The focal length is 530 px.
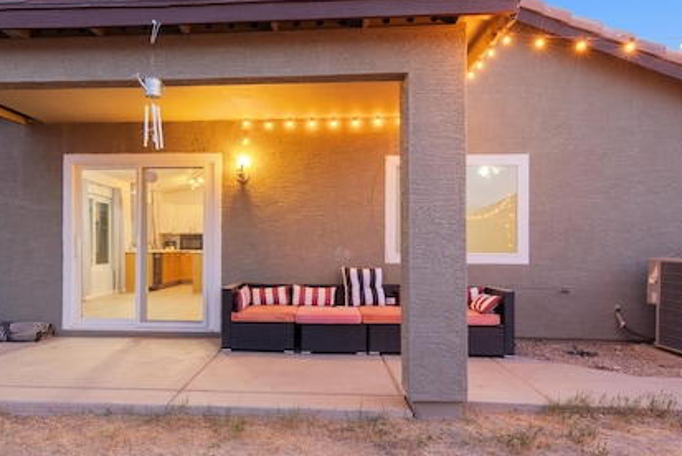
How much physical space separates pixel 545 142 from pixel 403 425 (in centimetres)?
440

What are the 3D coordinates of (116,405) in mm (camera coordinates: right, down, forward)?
(-1709, 1348, 3795)

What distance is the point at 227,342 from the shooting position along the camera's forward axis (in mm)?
5727

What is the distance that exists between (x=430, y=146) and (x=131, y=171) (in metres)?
4.47

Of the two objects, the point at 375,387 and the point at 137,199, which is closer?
the point at 375,387

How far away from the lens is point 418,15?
3.67 metres

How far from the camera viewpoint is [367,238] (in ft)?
21.9

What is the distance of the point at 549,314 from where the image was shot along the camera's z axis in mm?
6707

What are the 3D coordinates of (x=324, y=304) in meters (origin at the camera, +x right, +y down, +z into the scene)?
(-0.22, 0.94, 6.39)

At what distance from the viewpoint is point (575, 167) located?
266 inches

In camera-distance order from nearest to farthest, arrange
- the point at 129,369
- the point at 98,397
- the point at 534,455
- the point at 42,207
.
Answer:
the point at 534,455, the point at 98,397, the point at 129,369, the point at 42,207

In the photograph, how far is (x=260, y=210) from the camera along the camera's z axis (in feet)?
21.9

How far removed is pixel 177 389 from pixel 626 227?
5554mm

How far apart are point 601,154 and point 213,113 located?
186 inches

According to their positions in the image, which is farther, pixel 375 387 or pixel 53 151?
pixel 53 151

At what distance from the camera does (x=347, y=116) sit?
6522mm

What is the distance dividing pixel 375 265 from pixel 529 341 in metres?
2.07

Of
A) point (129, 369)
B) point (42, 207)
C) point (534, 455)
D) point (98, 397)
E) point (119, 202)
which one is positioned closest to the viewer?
point (534, 455)

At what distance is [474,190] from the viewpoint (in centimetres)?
684

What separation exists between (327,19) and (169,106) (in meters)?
2.84

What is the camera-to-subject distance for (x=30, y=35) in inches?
148

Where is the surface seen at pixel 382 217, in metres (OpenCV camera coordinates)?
(0.49, -0.13, 6.68)

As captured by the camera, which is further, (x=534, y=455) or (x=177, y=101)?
(x=177, y=101)
